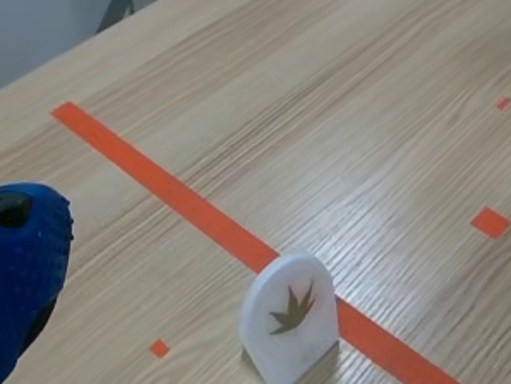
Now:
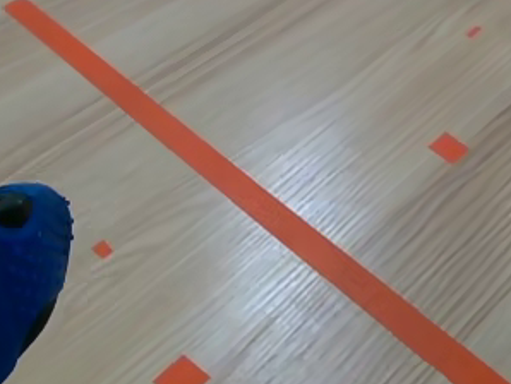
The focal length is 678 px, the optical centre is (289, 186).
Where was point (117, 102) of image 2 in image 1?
[164, 199]
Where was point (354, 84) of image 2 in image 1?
[391, 165]
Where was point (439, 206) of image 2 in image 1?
[487, 284]
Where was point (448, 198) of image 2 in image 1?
[494, 274]
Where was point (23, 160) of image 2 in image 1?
[78, 263]
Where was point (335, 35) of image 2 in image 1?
[369, 117]
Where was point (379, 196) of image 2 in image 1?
[426, 277]
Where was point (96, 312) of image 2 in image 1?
out of view
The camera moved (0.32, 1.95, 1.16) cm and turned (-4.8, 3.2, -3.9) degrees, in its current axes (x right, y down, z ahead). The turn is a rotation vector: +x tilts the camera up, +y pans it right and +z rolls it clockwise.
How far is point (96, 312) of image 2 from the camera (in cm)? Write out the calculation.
Match in image 1: out of view, so can't triangulate
Depth ≈ 35.0 cm
